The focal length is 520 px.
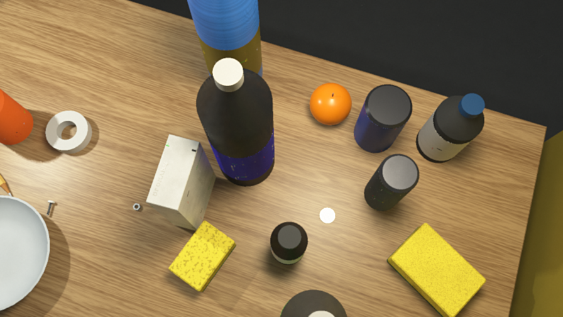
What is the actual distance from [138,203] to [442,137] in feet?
1.511

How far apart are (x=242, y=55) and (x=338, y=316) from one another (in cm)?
37.4

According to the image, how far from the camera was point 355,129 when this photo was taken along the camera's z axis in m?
0.798

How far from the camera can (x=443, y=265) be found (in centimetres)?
73.0

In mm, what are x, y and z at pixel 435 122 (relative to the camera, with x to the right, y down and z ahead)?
(214, -50, 722)

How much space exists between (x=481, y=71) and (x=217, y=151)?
1282mm

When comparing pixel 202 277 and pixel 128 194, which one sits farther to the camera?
pixel 128 194

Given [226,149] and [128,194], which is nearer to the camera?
[226,149]

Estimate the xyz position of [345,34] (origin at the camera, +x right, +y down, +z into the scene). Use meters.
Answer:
(0.211, -0.408, 1.712)

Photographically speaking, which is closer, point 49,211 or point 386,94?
point 386,94

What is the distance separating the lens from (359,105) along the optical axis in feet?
2.761

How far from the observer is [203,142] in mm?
823

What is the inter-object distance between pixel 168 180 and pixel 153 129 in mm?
224

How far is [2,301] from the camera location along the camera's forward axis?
0.734 m

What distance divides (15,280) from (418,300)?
590 mm

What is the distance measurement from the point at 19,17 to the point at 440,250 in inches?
30.87

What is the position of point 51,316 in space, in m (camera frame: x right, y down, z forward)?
(-0.332, 0.227, 0.748)

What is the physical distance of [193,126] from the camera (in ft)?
2.725

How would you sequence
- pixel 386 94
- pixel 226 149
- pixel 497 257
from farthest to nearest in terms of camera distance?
pixel 497 257 > pixel 386 94 > pixel 226 149

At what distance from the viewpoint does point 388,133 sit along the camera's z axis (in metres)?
0.722

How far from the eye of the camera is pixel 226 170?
0.735 metres

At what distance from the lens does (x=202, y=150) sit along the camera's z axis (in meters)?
0.664

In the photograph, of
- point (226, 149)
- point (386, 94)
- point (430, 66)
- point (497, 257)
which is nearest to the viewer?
point (226, 149)
